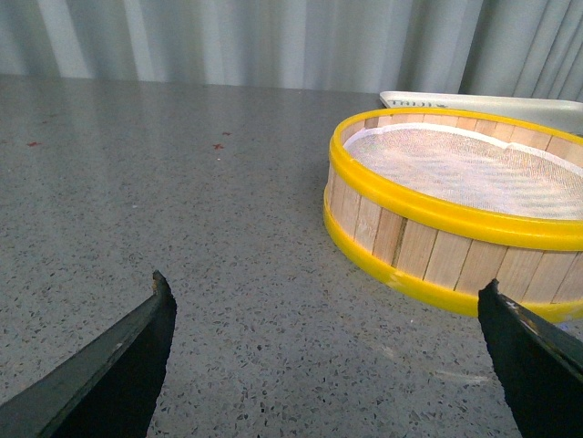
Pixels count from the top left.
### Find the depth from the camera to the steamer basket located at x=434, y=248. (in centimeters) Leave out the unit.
20

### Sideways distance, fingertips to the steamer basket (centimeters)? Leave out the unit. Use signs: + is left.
-7

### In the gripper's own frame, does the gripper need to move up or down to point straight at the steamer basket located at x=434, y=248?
down

